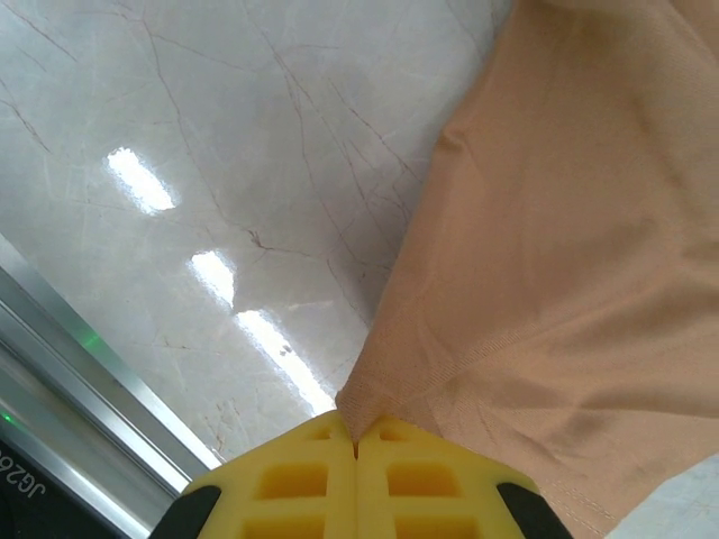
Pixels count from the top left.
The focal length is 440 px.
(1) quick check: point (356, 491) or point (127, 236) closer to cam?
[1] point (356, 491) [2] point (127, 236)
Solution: 1
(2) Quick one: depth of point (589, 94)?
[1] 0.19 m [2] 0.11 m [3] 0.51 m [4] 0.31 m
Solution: 2
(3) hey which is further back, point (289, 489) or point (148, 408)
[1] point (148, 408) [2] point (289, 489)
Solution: 1
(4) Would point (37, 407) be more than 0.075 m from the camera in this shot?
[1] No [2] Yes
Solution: 2
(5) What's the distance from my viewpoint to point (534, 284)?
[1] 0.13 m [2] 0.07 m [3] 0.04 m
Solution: 1
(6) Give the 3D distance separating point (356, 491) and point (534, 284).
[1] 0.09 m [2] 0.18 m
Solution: 1
